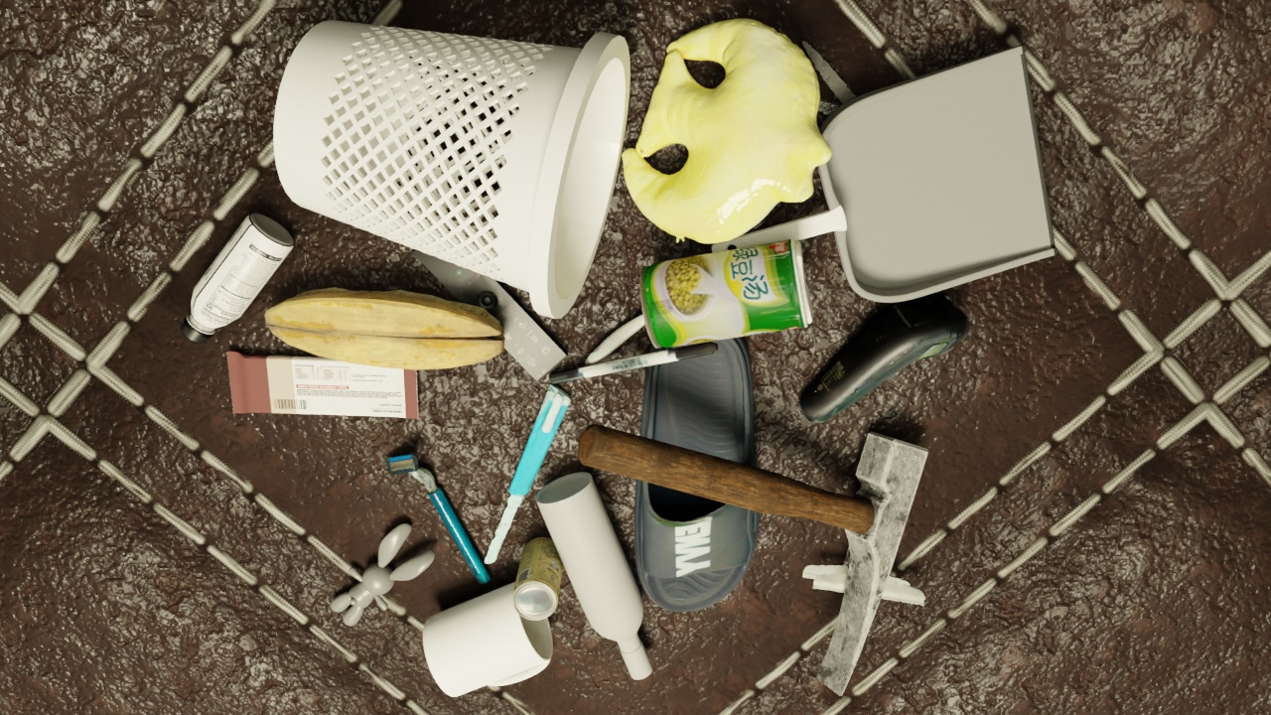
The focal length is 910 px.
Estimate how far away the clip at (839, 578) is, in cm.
81.1
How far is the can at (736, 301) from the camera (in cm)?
69.2
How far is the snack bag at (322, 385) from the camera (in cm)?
77.0
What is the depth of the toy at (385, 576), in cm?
81.5
